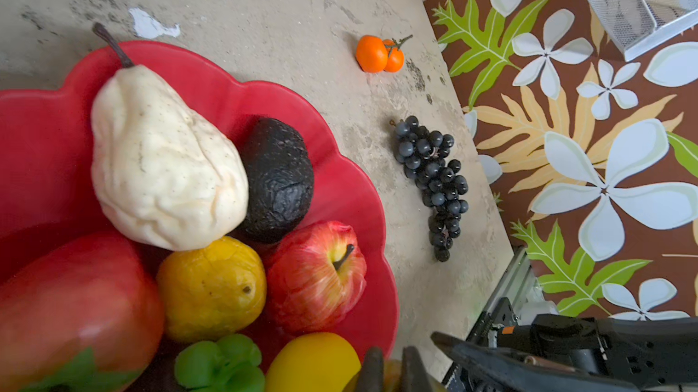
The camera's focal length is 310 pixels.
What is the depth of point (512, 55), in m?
0.657
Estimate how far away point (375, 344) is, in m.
0.239
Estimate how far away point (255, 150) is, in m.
0.200
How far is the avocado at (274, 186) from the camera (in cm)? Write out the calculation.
Actual size ≈ 7.9 cm
Opposite edges: (271, 243), (278, 120)
Size in the image = sqrt((278 - 271)^2 + (243 - 120)^2) = 123 px
Distance from the camera = focal length * actual size / size in the image = 310 * 7.9 / 123 = 19.9 cm
